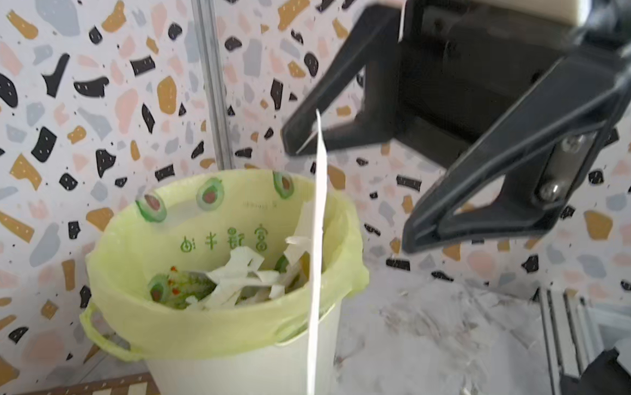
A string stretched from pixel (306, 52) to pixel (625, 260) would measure 68.6 cm.
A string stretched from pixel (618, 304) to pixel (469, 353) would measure 32.9 cm.
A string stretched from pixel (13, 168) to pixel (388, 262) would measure 69.6 cm.
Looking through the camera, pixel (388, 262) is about 84.1 cm away.
